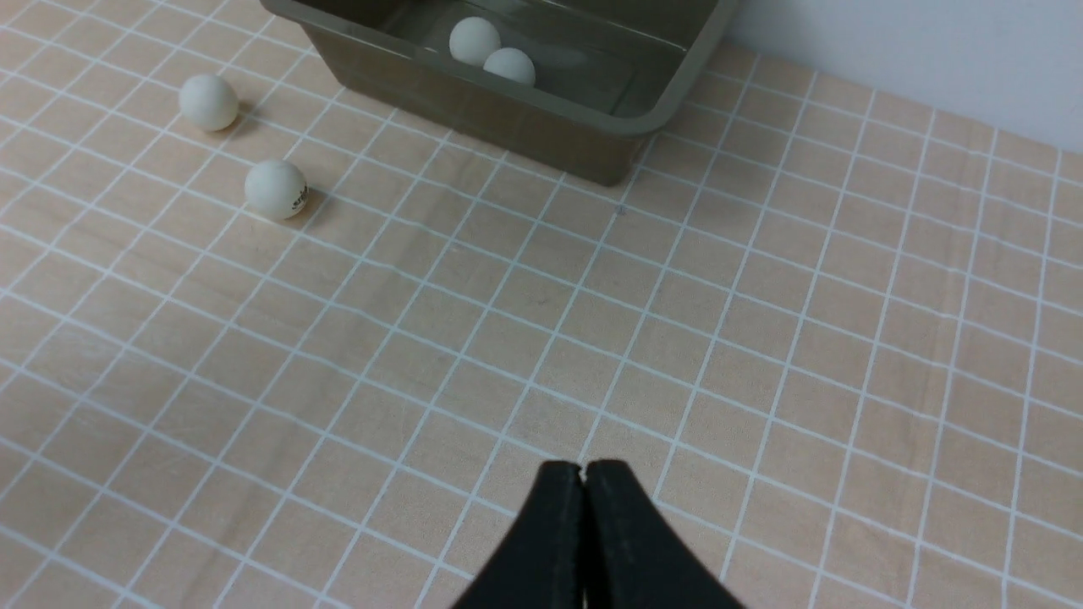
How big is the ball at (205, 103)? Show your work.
Real size ≈ 3.8 cm
Endpoints: (189, 120), (227, 83)
Apparent size = √((227 - 189)² + (120 - 83)²) = 53 px
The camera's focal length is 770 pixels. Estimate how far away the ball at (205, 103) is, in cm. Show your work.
Depth = focal length · real size / apparent size = 770 · 3.8 / 53 = 55.2 cm
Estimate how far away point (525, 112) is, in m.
0.510
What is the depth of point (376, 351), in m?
0.485
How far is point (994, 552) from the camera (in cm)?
43.2
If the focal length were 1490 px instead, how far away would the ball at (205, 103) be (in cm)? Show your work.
Depth = focal length · real size / apparent size = 1490 · 3.8 / 53 = 106.8 cm
